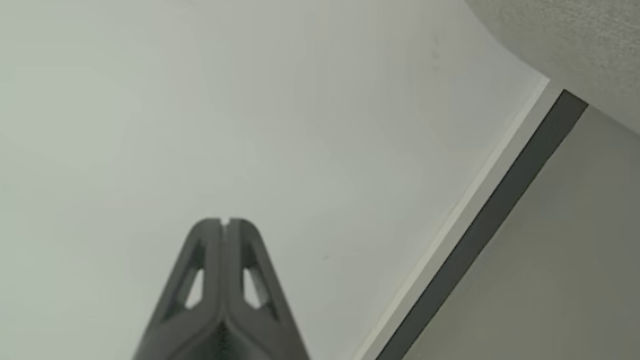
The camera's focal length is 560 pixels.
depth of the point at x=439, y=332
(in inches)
Its depth is about 32.2 in.
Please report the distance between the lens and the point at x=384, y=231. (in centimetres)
About 74.3 cm from the camera.
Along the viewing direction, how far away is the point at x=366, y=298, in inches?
Close to 31.3 in.
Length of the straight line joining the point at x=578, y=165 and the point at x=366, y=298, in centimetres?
Around 31.6 cm, point to point.
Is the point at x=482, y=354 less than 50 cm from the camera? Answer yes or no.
no
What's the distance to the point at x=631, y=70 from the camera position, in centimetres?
The depth is 27.5 cm.
